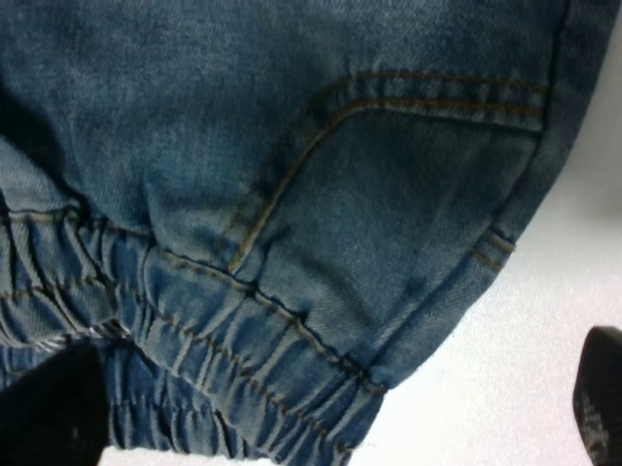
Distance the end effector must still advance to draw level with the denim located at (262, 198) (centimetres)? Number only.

7.6

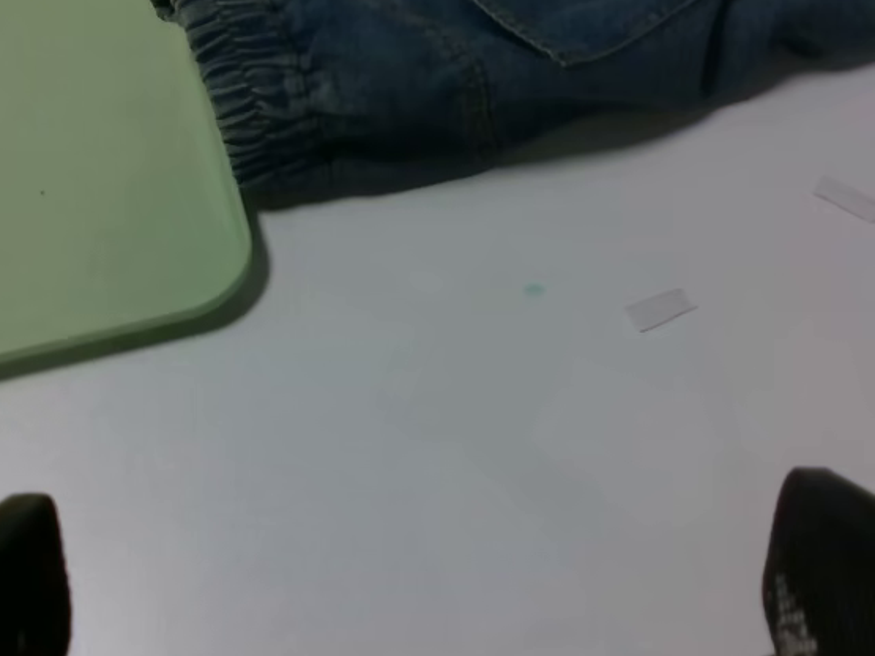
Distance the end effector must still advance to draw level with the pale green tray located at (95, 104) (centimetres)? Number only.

27.9

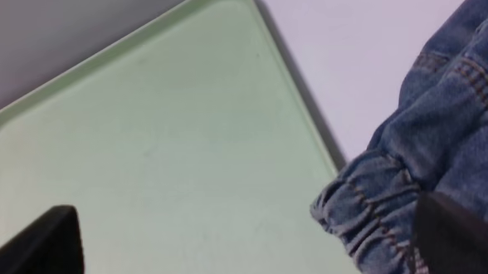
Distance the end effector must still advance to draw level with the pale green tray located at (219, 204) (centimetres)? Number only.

18.5

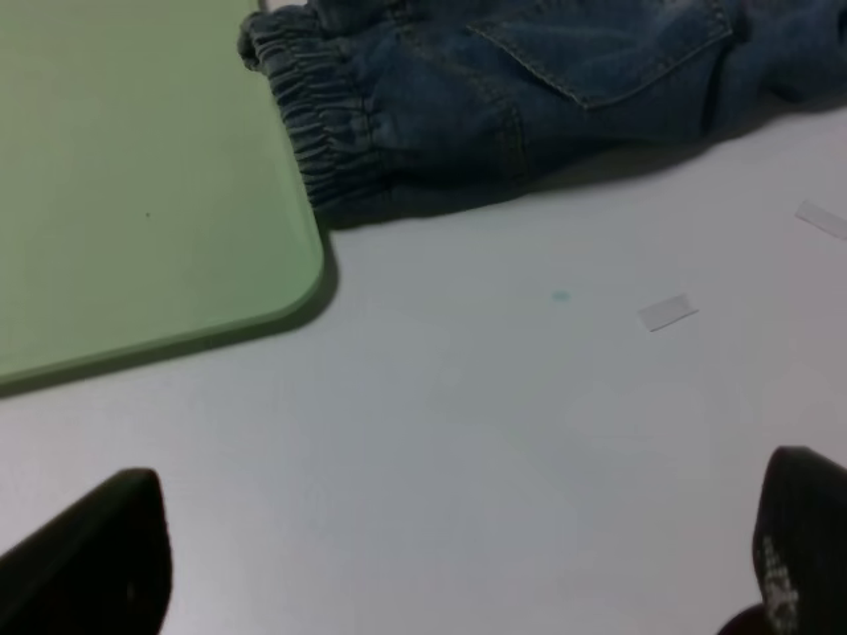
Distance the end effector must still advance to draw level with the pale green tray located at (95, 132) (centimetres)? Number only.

28.1

